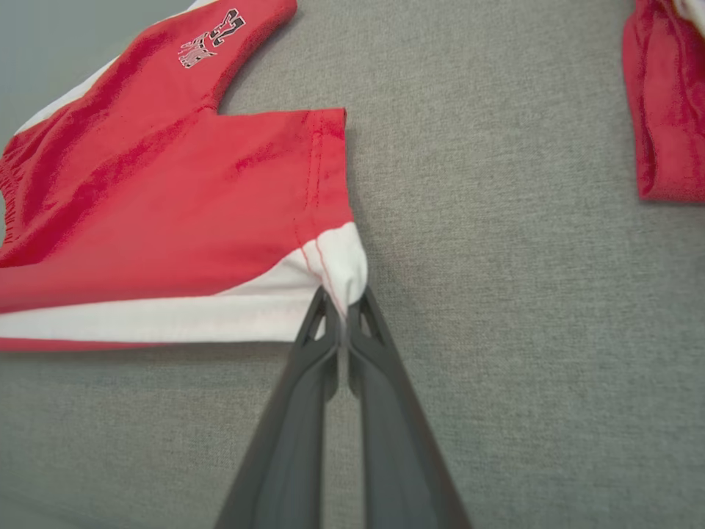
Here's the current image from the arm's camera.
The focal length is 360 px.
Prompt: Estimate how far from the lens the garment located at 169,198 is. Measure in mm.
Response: 221

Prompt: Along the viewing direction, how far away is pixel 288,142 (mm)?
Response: 210

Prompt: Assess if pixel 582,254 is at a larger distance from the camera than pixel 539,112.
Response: no

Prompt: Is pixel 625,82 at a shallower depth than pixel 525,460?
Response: no

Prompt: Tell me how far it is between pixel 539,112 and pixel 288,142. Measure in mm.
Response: 132

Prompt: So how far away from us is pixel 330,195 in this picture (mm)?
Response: 182

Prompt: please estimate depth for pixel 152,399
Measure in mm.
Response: 186

